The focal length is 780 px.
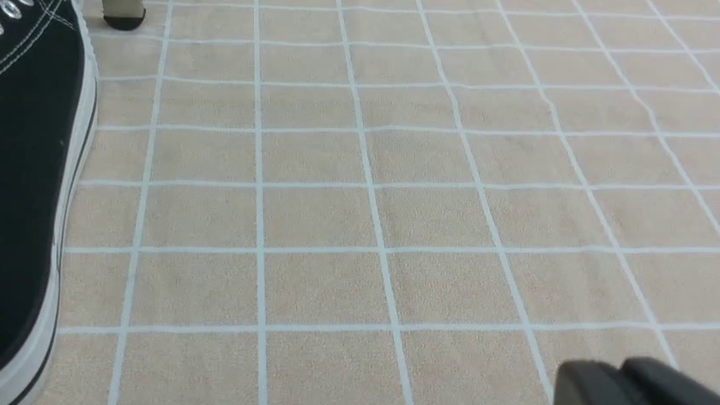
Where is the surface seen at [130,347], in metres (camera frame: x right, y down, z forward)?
(-0.079, 0.050, 0.263)

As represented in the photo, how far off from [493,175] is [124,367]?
185mm

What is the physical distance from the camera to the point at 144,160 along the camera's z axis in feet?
1.11

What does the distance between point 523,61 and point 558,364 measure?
0.684ft

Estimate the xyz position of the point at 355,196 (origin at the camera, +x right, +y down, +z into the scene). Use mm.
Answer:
(-2, -3, 337)

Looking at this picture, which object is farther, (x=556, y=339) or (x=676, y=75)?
(x=676, y=75)

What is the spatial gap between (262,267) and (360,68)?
0.514 ft

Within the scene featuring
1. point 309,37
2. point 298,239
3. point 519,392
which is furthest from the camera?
point 309,37

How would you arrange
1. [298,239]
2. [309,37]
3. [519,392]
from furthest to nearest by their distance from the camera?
[309,37], [298,239], [519,392]

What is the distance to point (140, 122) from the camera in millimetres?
360

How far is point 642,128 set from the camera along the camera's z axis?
400 mm

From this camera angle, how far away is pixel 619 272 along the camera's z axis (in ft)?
1.05

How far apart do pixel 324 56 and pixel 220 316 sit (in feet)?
0.62

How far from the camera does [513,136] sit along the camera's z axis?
384 mm

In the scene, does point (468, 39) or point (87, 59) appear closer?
point (87, 59)

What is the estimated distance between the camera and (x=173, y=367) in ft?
0.85

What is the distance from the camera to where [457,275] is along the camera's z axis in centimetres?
30.8

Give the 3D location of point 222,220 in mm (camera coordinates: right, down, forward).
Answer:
(-56, 8, 316)

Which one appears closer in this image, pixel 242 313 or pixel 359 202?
pixel 242 313

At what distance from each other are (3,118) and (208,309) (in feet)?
0.33

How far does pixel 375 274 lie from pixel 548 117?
0.15 m

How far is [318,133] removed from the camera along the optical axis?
0.37 meters

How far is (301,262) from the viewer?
0.995 ft
